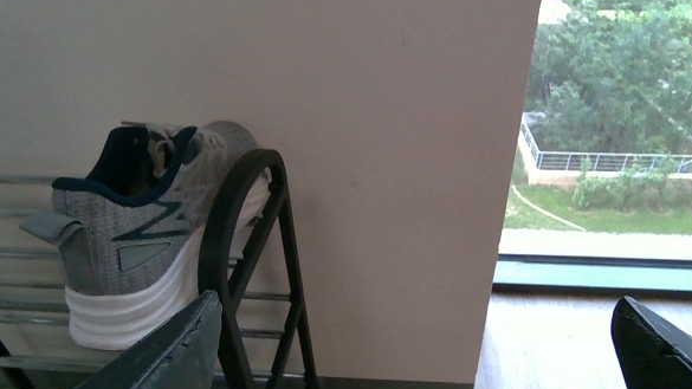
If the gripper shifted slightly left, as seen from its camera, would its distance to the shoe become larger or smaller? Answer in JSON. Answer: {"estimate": "smaller"}
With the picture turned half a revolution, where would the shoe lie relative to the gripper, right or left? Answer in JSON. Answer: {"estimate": "right"}
